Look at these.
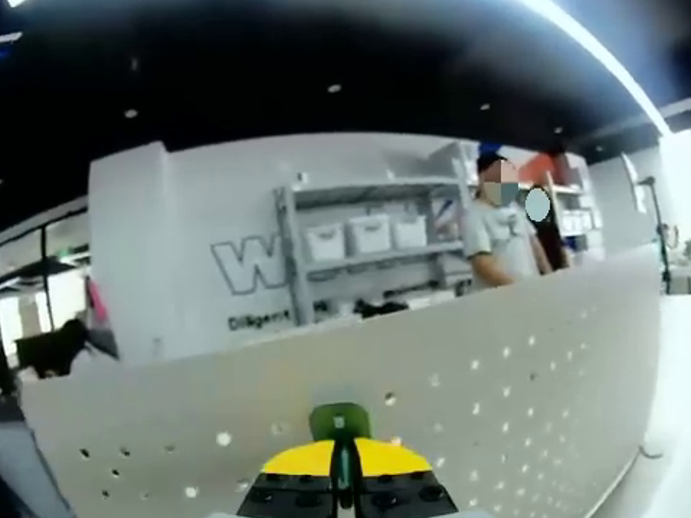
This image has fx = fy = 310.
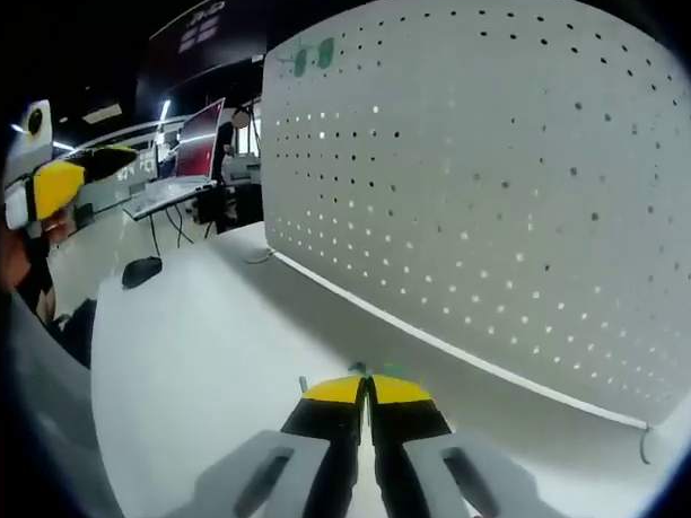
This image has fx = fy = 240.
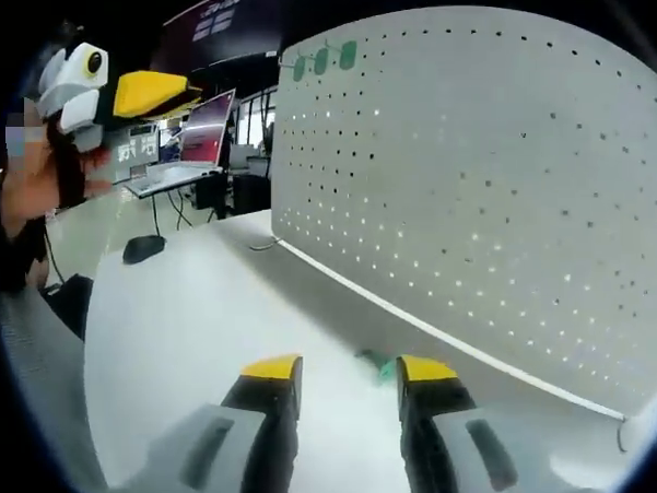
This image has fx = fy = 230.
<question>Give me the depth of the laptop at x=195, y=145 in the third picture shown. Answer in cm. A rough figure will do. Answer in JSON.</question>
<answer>{"answer_cm": 65}</answer>
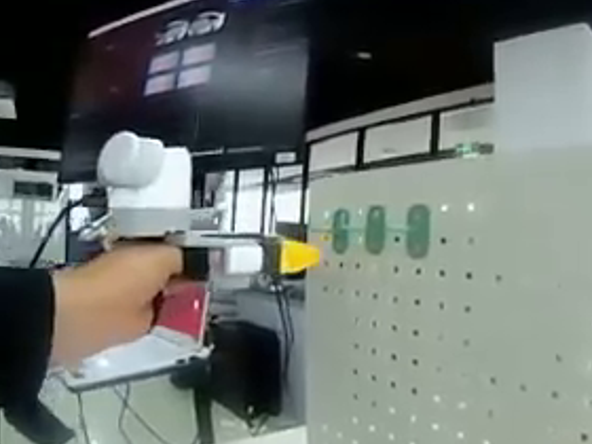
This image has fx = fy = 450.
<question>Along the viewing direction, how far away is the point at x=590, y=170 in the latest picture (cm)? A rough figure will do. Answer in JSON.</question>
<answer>{"answer_cm": 23}</answer>
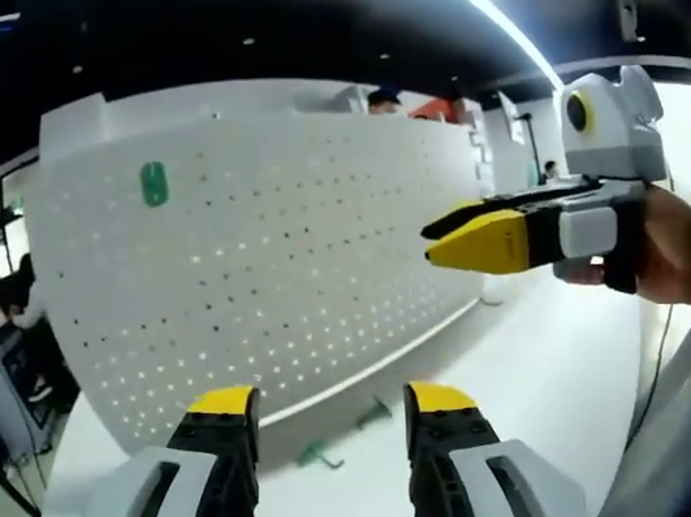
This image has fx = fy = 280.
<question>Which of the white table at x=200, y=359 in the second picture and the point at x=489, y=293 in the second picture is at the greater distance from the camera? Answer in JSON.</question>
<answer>{"answer": "white table at x=200, y=359 in the second picture"}</answer>
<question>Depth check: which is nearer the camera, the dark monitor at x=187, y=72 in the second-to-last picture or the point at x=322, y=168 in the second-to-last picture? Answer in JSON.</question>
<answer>{"answer": "dark monitor at x=187, y=72 in the second-to-last picture"}</answer>
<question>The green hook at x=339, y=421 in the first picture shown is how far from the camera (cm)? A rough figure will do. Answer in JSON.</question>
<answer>{"answer_cm": 11}</answer>
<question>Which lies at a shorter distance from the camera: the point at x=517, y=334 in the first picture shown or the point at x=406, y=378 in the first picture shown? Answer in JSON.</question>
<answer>{"answer": "point at x=406, y=378 in the first picture shown"}</answer>
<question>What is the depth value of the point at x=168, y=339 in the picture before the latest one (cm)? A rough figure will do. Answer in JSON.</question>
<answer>{"answer_cm": 80}</answer>
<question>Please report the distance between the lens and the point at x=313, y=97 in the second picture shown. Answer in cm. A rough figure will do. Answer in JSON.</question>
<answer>{"answer_cm": 24}</answer>
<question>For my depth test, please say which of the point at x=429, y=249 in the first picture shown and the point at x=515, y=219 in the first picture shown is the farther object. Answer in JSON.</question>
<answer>{"answer": "point at x=429, y=249 in the first picture shown"}</answer>
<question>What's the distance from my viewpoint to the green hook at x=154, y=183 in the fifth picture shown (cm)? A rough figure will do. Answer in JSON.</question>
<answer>{"answer_cm": 22}</answer>
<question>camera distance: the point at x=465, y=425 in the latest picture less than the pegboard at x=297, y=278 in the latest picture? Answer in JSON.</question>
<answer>{"answer": true}</answer>
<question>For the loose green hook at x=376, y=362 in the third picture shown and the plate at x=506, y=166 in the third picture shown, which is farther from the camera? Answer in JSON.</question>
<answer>{"answer": "loose green hook"}</answer>
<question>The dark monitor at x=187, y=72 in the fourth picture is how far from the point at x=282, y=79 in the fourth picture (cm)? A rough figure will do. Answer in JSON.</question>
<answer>{"answer_cm": 20}</answer>
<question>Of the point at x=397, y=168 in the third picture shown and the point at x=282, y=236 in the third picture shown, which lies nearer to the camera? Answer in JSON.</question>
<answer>{"answer": "point at x=397, y=168 in the third picture shown"}</answer>
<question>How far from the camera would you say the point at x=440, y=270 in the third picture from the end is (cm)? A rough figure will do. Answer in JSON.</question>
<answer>{"answer_cm": 21}</answer>
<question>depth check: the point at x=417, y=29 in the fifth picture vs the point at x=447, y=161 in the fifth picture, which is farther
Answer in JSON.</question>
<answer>{"answer": "point at x=417, y=29 in the fifth picture"}</answer>
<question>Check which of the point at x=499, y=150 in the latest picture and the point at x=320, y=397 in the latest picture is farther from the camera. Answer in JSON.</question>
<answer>{"answer": "point at x=499, y=150 in the latest picture"}</answer>
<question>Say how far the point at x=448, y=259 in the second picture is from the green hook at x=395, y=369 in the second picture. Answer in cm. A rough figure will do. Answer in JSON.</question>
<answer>{"answer_cm": 12}</answer>
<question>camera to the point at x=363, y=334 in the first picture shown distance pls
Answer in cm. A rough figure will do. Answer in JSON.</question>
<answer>{"answer_cm": 13}</answer>
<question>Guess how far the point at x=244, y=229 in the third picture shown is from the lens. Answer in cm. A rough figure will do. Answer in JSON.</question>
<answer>{"answer_cm": 49}</answer>
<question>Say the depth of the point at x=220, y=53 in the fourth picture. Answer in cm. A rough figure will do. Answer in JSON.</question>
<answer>{"answer_cm": 73}</answer>
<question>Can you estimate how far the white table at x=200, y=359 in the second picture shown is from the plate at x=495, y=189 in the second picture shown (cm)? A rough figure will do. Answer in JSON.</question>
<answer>{"answer_cm": 32}</answer>
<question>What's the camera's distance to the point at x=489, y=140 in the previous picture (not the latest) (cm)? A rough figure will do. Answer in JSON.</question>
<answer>{"answer_cm": 350}</answer>
